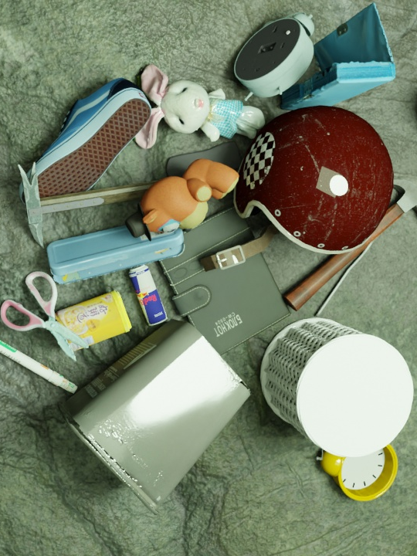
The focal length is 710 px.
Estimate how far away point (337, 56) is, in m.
1.008
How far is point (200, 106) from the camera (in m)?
1.028
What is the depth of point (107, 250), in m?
1.063
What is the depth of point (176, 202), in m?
0.996
